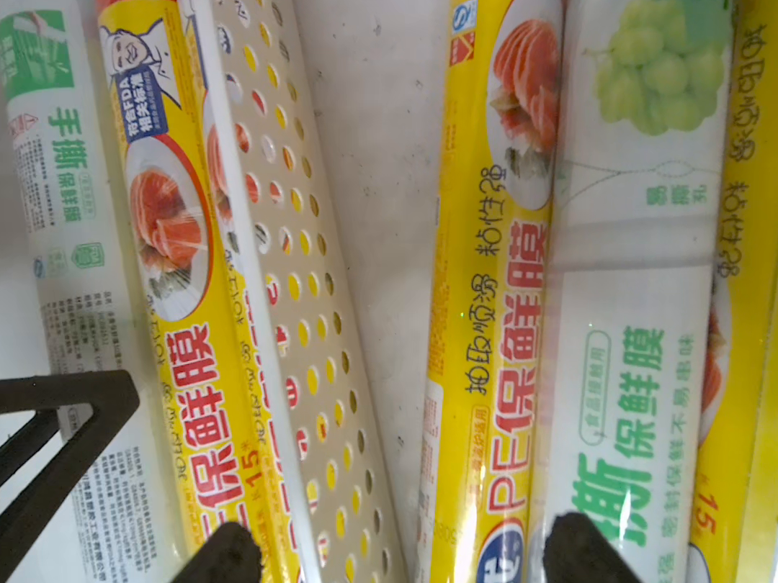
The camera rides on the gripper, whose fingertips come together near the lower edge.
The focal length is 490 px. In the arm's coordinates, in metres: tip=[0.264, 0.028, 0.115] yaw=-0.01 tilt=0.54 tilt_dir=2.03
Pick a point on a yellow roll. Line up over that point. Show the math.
Yellow roll: pixel (499, 226)
Going straight down, the gripper lands at: (444, 441)
Error right in the image: about 0.018 m
Error up in the image: about 0.067 m
Image right, in the arm's axes = (cos(yaw), sin(yaw)) = (cos(-0.01), sin(-0.01)) = (1.000, -0.010)
Image up, in the arm's axes = (-sin(yaw), cos(yaw)) = (0.010, 1.000)
Move = error right * image right + error up * image up = 0.018 * (1.000, -0.010) + 0.067 * (0.010, 1.000) = (0.019, 0.067) m
Target = tip + move = (0.264, 0.028) + (0.019, 0.067) = (0.283, 0.095) m
Length of the move = sqrt(0.019^2 + 0.067^2) = 0.070 m
Lined up before the move (within 0.02 m)? 0.070 >= 0.02, so no
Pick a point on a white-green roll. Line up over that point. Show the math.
White-green roll: pixel (642, 226)
Going straight down, the gripper lands at: (444, 441)
Error right in the image: about 0.057 m
Error up in the image: about 0.066 m
Image right, in the arm's axes = (cos(yaw), sin(yaw)) = (cos(-0.01), sin(-0.01)) = (1.000, -0.010)
Image up, in the arm's axes = (-sin(yaw), cos(yaw)) = (0.010, 1.000)
Move = error right * image right + error up * image up = 0.057 * (1.000, -0.010) + 0.066 * (0.010, 1.000) = (0.058, 0.065) m
Target = tip + move = (0.264, 0.028) + (0.058, 0.065) = (0.322, 0.093) m
Length of the move = sqrt(0.058^2 + 0.065^2) = 0.087 m
Lined up before the move (within 0.02 m)? 0.087 >= 0.02, so no
